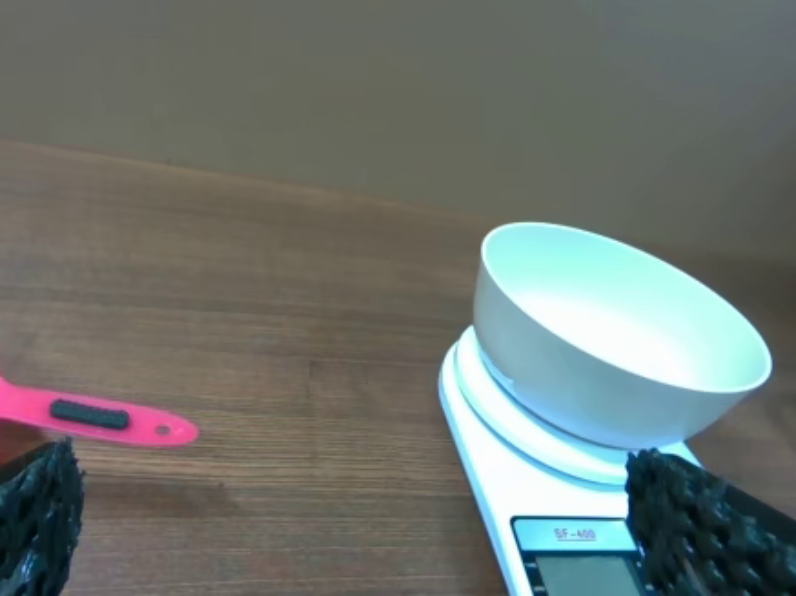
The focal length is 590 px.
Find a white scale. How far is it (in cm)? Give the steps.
Location: (547, 478)
Opposite edges: (474, 490), (599, 445)
Size in the image = √((599 − 474)² + (490 − 445)²) = 133 px
Real size ≈ 7.2 cm
Distance = focal length × real size ÷ size in the image = 590 × 7.2 ÷ 133 = 31.9 cm
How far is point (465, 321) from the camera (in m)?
0.473
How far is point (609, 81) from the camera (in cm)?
61.7
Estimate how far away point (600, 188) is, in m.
0.686
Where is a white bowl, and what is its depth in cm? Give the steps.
Location: (653, 385)
Opposite edges: (478, 278), (732, 405)
Size in the image = √((732 − 478)² + (405 − 278)²) = 284 px
Real size ≈ 13.7 cm
Distance = focal length × real size ÷ size in the image = 590 × 13.7 ÷ 284 = 28.5 cm
